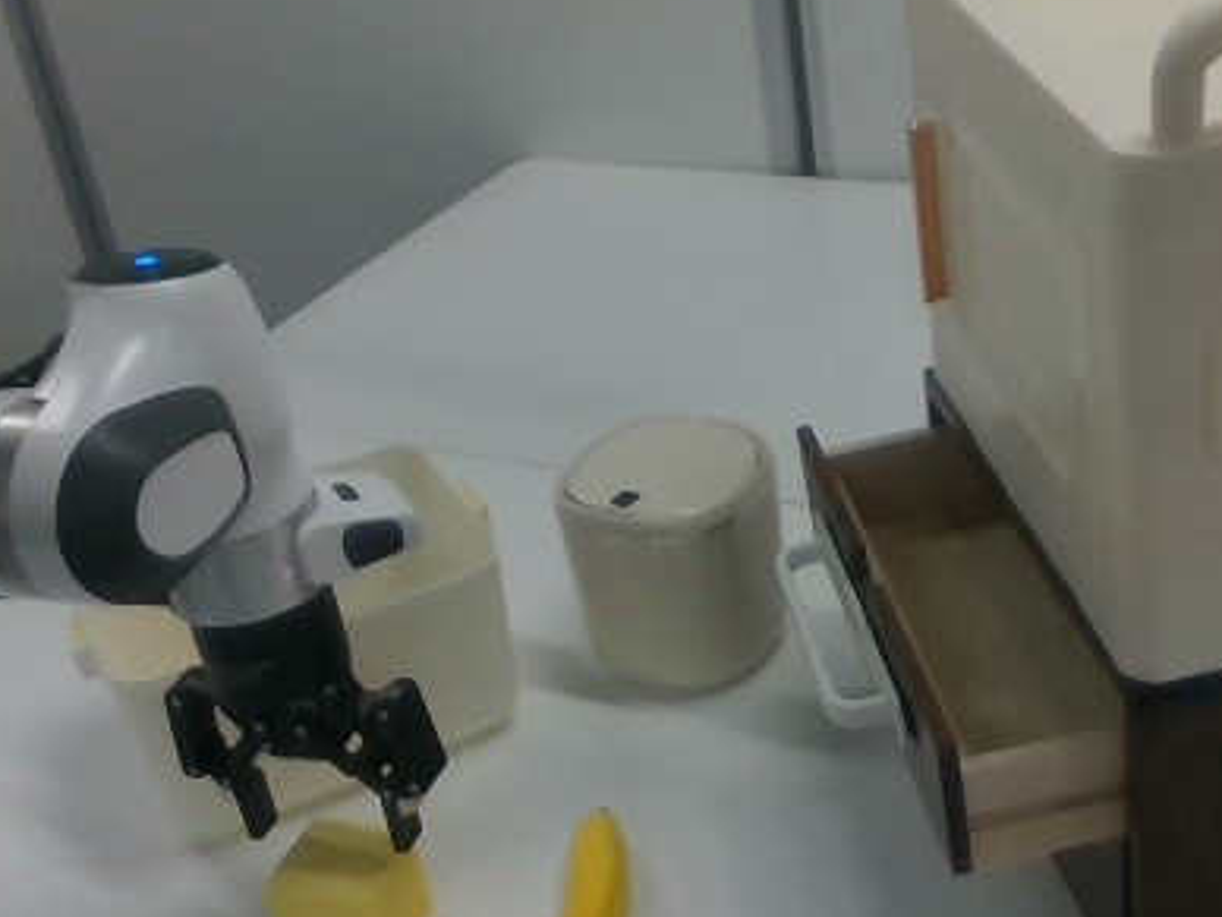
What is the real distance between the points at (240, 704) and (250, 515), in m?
0.113
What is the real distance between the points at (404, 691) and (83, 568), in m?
0.218
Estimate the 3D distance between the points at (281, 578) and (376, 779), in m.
0.135
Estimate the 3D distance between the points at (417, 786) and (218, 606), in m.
0.147
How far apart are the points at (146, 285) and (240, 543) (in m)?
0.133
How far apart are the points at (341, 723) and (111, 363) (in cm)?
24.3
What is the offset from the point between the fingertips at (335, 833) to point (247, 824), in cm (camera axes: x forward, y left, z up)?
0.1, 5.0, 0.5
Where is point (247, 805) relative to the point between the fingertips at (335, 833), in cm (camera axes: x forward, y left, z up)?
-0.8, 4.7, 1.7
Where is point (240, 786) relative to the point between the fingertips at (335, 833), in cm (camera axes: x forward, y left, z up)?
-1.0, 5.0, 2.7
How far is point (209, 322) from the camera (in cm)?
87.7
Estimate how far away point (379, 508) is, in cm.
96.7
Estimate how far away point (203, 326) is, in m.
0.874
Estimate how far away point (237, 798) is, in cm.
106.4
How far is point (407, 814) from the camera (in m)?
1.036
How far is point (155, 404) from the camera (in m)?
0.847
